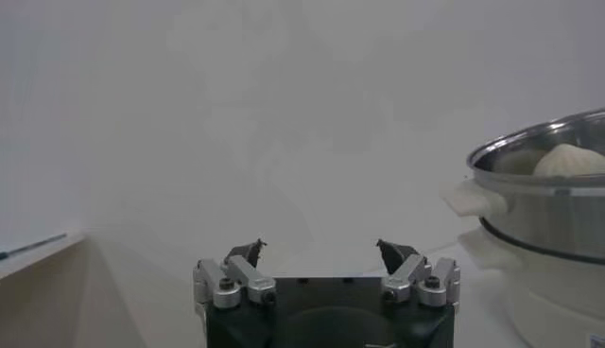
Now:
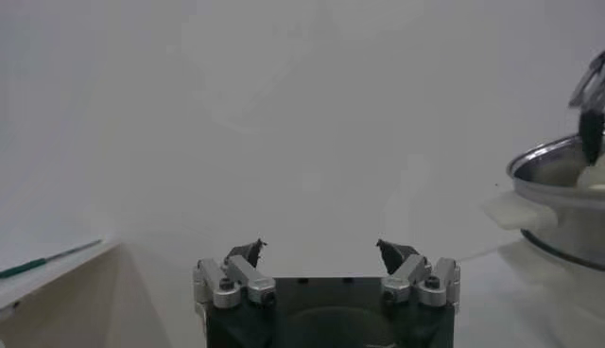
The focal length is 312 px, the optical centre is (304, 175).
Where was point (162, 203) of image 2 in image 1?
[131, 195]
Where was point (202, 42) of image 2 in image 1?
[171, 30]
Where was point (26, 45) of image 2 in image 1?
out of view
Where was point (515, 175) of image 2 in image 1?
[475, 165]
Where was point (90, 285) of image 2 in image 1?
[56, 279]
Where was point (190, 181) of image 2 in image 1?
[160, 172]
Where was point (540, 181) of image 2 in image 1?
[498, 170]
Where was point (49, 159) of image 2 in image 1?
[9, 149]
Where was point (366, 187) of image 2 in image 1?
[337, 179]
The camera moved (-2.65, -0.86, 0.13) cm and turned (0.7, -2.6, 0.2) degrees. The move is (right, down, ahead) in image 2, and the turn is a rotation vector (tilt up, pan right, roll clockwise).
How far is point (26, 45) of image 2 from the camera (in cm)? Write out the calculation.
Match in image 1: out of view, so can't triangulate
Estimated depth ≈ 54.9 cm
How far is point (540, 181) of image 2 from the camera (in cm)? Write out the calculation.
Match in image 1: (498, 170)
Lens distortion: small
Corrected for the turn = (498, 170) rotated by (-0.7, 2.6, -0.2) degrees = (518, 173)
Shift in x = 518 - 540 = -22 px
Pixels from centre = 518 - 304 = 214 px
Depth = (focal length * move right - pixels from centre * move ahead) / shift = (312 * (-2.65) - 214 * 0.13) / (-22) = (-826.8 - 27.82) / (-22) = -854.62 / (-22) = 38.8 cm
